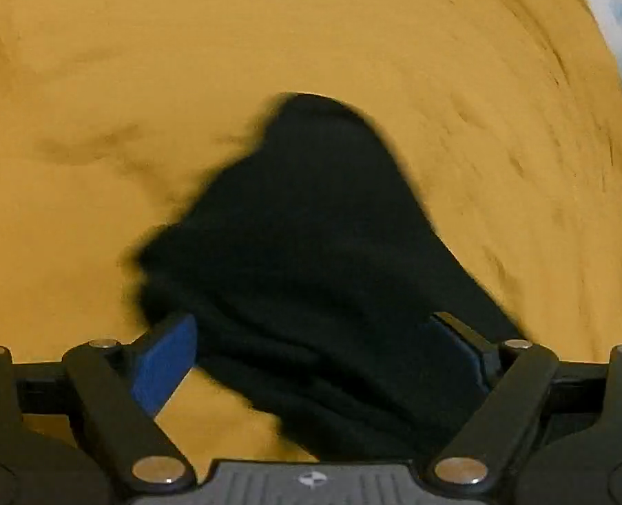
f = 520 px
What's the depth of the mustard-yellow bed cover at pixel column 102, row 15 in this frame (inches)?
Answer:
10.6 inches
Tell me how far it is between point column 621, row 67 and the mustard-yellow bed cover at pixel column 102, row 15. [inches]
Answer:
77.8 inches
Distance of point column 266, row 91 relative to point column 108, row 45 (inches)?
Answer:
4.7 inches
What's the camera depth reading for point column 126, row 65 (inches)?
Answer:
10.6 inches
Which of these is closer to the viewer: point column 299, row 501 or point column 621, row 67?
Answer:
point column 299, row 501
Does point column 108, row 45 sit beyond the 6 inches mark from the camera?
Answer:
yes
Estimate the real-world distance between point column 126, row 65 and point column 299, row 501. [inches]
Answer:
10.7 inches
